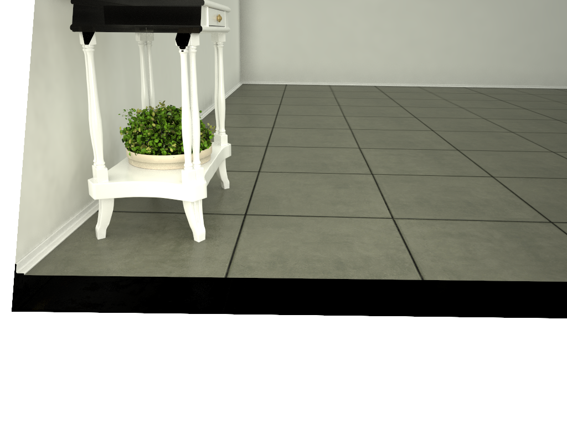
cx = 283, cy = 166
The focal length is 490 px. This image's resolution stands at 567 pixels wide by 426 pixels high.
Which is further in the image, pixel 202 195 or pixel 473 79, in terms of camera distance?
pixel 473 79

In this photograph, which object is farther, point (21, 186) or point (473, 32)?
point (473, 32)

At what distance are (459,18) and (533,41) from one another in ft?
3.37

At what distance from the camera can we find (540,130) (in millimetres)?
3734

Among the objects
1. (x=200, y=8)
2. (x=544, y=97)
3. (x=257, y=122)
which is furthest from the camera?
(x=544, y=97)

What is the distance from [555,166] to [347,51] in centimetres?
421

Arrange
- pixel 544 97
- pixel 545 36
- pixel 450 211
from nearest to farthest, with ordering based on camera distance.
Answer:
pixel 450 211 < pixel 544 97 < pixel 545 36

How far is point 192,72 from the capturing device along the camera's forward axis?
1.57 meters

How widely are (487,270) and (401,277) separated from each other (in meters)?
0.28

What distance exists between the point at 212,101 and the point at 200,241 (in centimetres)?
308

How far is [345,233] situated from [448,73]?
17.9 ft

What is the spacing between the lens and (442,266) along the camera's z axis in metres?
1.54

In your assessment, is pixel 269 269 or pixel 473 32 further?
pixel 473 32

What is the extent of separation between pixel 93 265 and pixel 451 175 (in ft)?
5.90

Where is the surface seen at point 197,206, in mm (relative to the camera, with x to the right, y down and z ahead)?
(-298, 136, 1691)

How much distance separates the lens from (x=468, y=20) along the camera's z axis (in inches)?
253

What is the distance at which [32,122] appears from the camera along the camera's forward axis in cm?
154

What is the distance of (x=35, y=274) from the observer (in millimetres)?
1458

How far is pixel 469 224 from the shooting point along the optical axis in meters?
1.88

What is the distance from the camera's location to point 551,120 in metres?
4.15

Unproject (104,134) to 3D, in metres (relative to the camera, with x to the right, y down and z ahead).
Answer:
(-0.77, -0.14, 2.10)

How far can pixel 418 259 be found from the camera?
1.59m

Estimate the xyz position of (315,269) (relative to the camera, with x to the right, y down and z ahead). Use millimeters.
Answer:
(98, 318, 1509)
